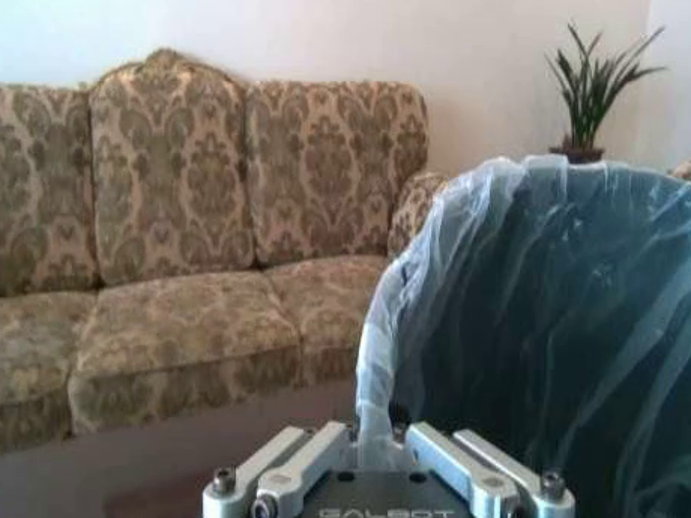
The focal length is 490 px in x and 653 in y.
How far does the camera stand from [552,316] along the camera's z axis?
0.289m

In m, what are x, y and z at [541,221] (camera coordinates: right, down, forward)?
(0.112, -0.016, 0.280)

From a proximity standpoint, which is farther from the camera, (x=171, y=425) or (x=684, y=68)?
(x=684, y=68)

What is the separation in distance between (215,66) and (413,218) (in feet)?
3.082

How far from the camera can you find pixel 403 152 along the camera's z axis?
1983 mm

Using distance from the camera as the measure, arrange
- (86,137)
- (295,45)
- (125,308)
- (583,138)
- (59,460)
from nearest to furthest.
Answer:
(59,460) → (125,308) → (86,137) → (295,45) → (583,138)

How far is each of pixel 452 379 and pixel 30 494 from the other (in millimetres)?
698

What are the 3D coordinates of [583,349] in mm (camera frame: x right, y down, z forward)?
(139, 39, 286)

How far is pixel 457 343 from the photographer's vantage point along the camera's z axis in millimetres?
279

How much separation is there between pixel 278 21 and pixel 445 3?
0.815 meters

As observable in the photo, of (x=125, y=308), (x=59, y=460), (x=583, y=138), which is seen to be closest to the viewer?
(x=59, y=460)

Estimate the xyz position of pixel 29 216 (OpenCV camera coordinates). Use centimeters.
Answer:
(-101.6, -10.2, 155.4)

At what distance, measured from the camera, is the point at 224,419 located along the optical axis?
86.9 centimetres

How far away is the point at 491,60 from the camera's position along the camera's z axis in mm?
2457

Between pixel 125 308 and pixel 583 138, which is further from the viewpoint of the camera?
pixel 583 138

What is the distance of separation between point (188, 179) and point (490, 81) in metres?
1.559

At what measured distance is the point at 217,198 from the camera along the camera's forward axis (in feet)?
5.775

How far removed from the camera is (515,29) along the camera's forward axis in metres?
2.479

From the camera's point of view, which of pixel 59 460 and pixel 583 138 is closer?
pixel 59 460

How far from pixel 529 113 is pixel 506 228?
254.2 cm

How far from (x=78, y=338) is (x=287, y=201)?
2.594 ft

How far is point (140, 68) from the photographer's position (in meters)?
1.757

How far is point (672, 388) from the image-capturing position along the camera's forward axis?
26.7cm
